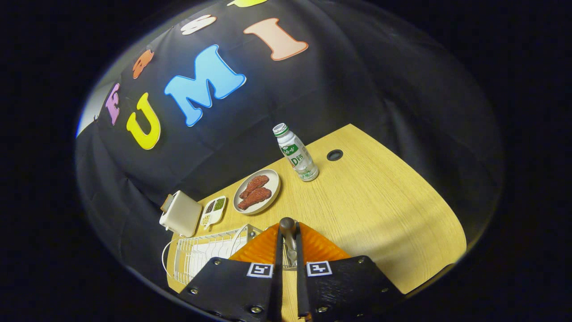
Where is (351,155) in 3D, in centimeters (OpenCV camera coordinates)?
(17.7, -3.9, 40.5)

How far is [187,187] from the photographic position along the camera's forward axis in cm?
69.6

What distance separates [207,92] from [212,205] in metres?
0.564

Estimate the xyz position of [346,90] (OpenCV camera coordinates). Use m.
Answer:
(0.232, -0.370, 0.506)

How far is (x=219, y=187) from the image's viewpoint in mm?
719

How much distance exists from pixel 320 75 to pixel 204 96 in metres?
0.483

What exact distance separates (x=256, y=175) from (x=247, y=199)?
125 mm

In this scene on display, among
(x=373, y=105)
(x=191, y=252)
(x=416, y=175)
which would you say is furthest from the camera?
(x=373, y=105)

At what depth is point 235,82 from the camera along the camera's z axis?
1.485ft

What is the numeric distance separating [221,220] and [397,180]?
57.4cm

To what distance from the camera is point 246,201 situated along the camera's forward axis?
46.6 centimetres

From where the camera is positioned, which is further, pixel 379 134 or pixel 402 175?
pixel 379 134

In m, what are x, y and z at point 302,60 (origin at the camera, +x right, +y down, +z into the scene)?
(0.046, -0.474, 0.423)

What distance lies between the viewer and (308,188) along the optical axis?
0.388 meters

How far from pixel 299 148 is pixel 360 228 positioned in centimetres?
23.8

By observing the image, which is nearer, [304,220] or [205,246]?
[304,220]

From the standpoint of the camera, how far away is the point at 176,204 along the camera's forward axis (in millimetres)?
488

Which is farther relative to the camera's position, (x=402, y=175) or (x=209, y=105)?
(x=209, y=105)

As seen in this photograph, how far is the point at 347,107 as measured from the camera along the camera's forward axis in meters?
0.549

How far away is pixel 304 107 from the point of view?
54.0 cm

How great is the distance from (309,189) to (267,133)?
338 mm

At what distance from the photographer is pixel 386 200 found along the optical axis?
0.234 metres

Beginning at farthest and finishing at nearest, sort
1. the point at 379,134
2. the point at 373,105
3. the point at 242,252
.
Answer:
the point at 379,134 > the point at 373,105 > the point at 242,252
